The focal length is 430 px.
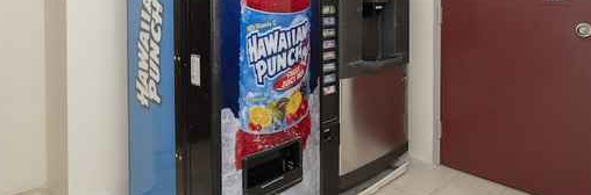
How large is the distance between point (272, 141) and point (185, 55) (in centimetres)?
46

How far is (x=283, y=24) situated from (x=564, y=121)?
164 cm

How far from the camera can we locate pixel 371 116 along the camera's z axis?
8.17 ft

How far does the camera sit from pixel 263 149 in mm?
1642

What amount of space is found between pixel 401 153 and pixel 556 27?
3.89ft

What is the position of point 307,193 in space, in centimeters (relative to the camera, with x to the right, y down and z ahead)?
(5, 41, 186)

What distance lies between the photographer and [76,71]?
2.10 meters

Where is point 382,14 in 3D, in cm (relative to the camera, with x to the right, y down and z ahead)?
(52, -50, 257)

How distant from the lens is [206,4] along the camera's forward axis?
4.72 ft

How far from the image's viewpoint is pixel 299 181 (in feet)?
5.91

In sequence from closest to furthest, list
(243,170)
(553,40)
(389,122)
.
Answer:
(243,170)
(553,40)
(389,122)

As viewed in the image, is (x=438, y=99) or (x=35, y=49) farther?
(x=438, y=99)

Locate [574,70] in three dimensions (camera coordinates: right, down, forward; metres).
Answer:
(1.43, -0.14, 2.16)

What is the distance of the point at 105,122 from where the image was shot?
226cm

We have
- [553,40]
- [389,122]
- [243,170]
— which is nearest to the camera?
[243,170]

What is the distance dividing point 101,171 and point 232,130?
1112mm

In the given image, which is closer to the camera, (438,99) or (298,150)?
(298,150)

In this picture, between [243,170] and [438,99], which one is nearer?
[243,170]

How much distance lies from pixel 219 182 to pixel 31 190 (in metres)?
1.58

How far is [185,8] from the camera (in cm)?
152

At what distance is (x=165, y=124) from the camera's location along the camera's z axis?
5.66ft

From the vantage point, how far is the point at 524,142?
2.42 meters

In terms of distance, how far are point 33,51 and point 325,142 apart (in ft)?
5.52
